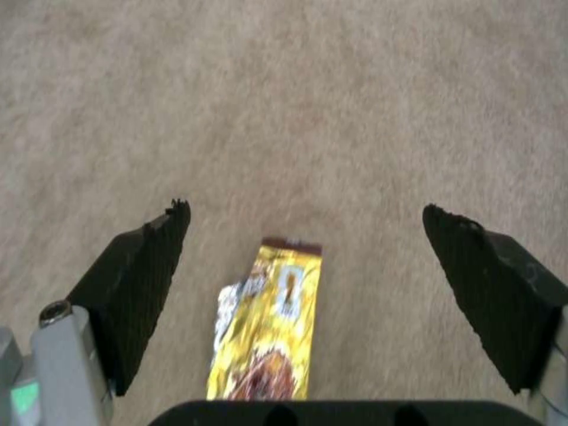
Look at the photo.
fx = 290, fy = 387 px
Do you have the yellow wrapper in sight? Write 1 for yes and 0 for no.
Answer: 1
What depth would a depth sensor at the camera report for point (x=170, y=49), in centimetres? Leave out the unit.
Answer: 28.8
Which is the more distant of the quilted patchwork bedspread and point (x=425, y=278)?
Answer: no quilted patchwork bedspread in view
